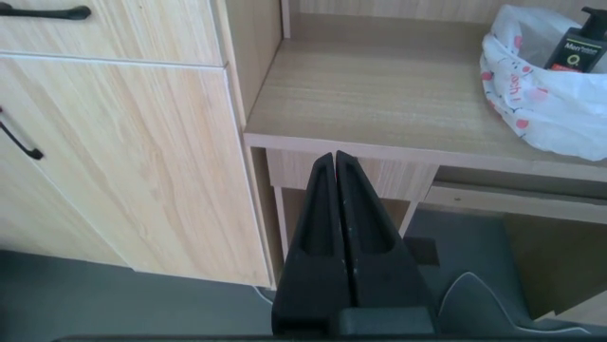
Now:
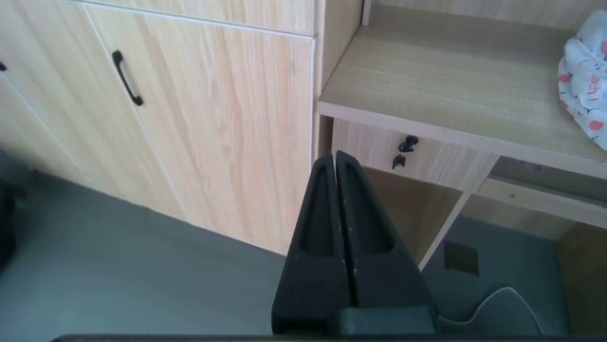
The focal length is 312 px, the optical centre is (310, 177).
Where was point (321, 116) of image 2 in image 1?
[252, 148]
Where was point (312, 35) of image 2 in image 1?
[221, 65]
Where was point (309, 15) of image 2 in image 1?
[213, 45]
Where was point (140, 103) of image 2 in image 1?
[39, 156]
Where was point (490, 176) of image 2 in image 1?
[433, 183]
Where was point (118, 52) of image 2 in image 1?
out of view
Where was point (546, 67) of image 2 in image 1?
[469, 64]
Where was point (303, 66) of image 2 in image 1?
[219, 98]
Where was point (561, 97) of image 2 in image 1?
[488, 96]
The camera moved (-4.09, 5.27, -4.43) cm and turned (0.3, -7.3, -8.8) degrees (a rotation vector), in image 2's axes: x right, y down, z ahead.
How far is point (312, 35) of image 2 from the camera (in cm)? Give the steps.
In image 1: (221, 65)
Lens distortion: small
Corrected for the turn = (221, 65) rotated by (-0.3, 7.3, 8.8) degrees = (280, 61)
Parallax in x = 280 - 312 = -32 px
Pixels from centre = 280 - 310 = -30 px
Depth = (focal length × move right - pixels from centre × move ahead) / parallax = (312 × (-4.09) - (-30) × (-4.43)) / (-32) = (-1276.08 - 132.9) / (-32) = -1408.98 / (-32) = 44.0 cm
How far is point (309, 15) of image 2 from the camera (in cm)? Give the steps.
In image 1: (213, 45)
Lens distortion: small
Corrected for the turn = (213, 45) rotated by (-0.3, 7.3, 8.8) degrees = (275, 40)
Parallax in x = 275 - 309 = -34 px
Pixels from centre = 275 - 310 = -35 px
Depth = (focal length × move right - pixels from centre × move ahead) / parallax = (312 × (-4.09) - (-35) × (-4.43)) / (-34) = (-1276.08 - 155.05) / (-34) = -1431.13 / (-34) = 42.1 cm
